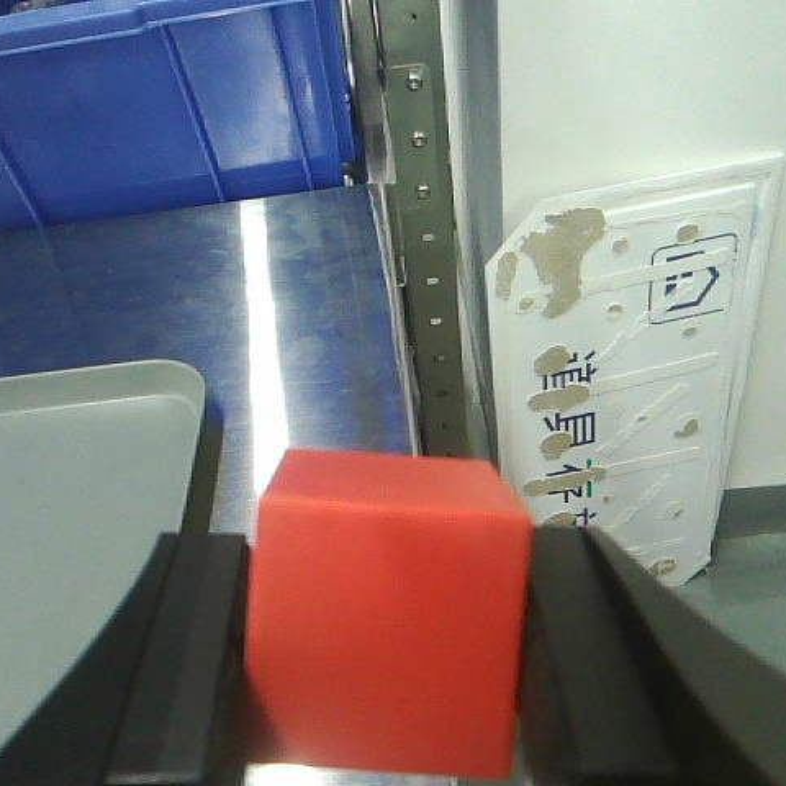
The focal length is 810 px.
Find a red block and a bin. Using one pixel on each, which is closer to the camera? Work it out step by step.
Red block: pixel (390, 557), depth ~ 9.1 cm
Bin: pixel (85, 110), depth ~ 54.8 cm
Compare the depths: 9.1 < 54.8
Answer: red block
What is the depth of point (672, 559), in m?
1.190
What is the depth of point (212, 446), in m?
0.387
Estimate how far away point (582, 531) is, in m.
0.107
